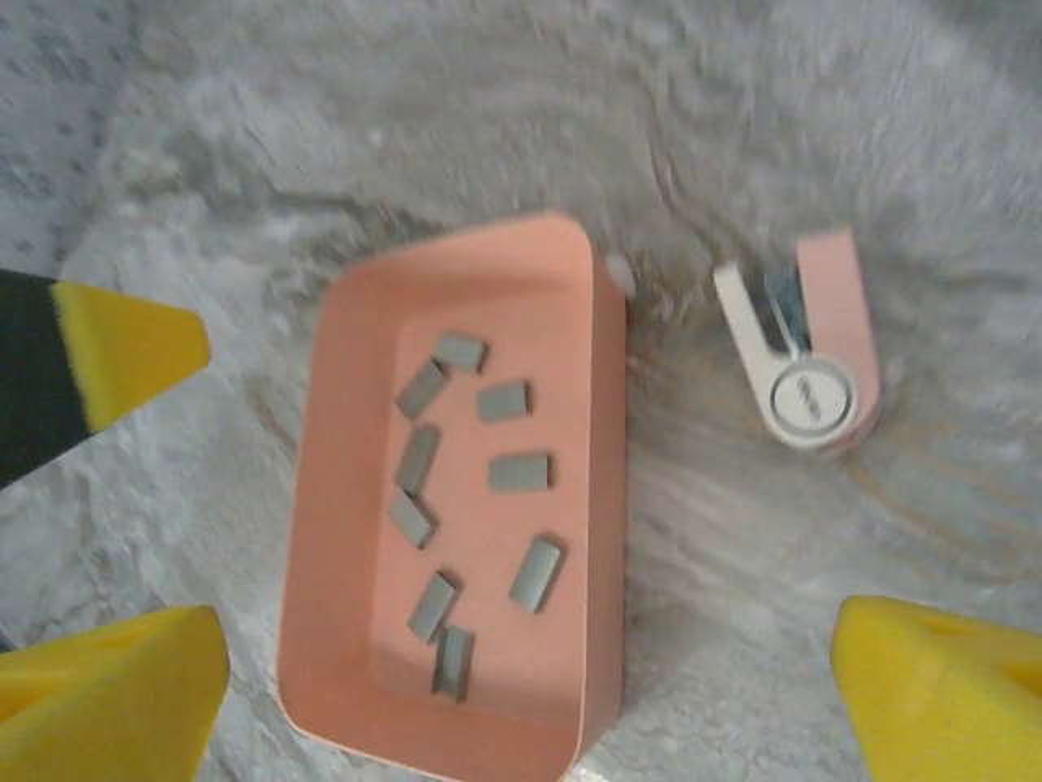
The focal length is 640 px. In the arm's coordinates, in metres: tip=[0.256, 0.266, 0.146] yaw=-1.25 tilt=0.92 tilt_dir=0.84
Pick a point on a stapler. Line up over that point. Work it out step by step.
Stapler: at (801, 349)
Where the gripper would land: (755, 612)
Offset right in the image ~ 0.028 m
Offset up in the image ~ 0.073 m
Image right, in the arm's axes = (cos(yaw), sin(yaw)) = (cos(-1.25), sin(-1.25)) = (0.315, -0.949)
Image up, in the arm's axes = (-sin(yaw), cos(yaw)) = (0.949, 0.315)
Move = offset right * image right + offset up * image up = 0.028 * (0.315, -0.949) + 0.073 * (0.949, 0.315) = (0.078, -0.004) m
Target = tip + move = (0.256, 0.266) + (0.078, -0.004) = (0.334, 0.262) m
Distance to move = sqrt(0.078**2 + (-0.004)**2) = 0.078 m
Lined up to begin with (within 0.02 m)? 0.078 >= 0.02, so no
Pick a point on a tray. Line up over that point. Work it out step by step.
Tray: at (350, 556)
Where the gripper would land: (755, 612)
Offset right in the image ~ -0.162 m
Offset up in the image ~ 0.025 m
Image right, in the arm's axes = (cos(yaw), sin(yaw)) = (cos(-1.25), sin(-1.25)) = (0.315, -0.949)
Image up, in the arm's axes = (-sin(yaw), cos(yaw)) = (0.949, 0.315)
Move = offset right * image right + offset up * image up = -0.162 * (0.315, -0.949) + 0.025 * (0.949, 0.315) = (-0.027, 0.162) m
Target = tip + move = (0.256, 0.266) + (-0.027, 0.162) = (0.229, 0.428) m
Distance to move = sqrt((-0.027)**2 + 0.162**2) = 0.164 m
Lined up to begin with (within 0.02 m)? 0.164 >= 0.02, so no
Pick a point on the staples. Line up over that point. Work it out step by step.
Staples: at (521, 473)
Where the gripper would land: (755, 612)
Offset right in the image ~ -0.080 m
Offset up in the image ~ 0.053 m
Image right, in the arm's axes = (cos(yaw), sin(yaw)) = (cos(-1.25), sin(-1.25)) = (0.315, -0.949)
Image up, in the arm's axes = (-sin(yaw), cos(yaw)) = (0.949, 0.315)
Move = offset right * image right + offset up * image up = -0.080 * (0.315, -0.949) + 0.053 * (0.949, 0.315) = (0.025, 0.093) m
Target = tip + move = (0.256, 0.266) + (0.025, 0.093) = (0.281, 0.359) m
Distance to move = sqrt(0.025**2 + 0.093**2) = 0.096 m
Lined up to begin with (within 0.02 m)? 0.096 >= 0.02, so no
